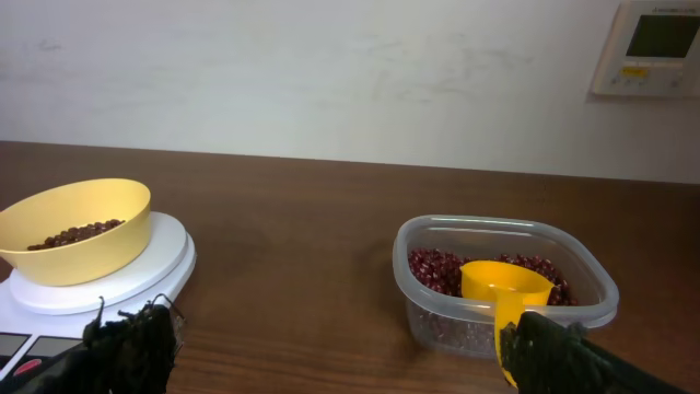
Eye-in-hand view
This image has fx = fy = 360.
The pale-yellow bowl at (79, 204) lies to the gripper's left.
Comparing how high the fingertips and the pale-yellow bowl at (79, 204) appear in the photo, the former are lower.
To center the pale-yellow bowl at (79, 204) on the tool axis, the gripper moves 26.9 centimetres left and 8.2 centimetres down.
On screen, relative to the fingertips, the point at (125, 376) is lower.
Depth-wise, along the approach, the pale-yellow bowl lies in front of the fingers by 24.2 centimetres.
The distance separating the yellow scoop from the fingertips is 24.6 centimetres.
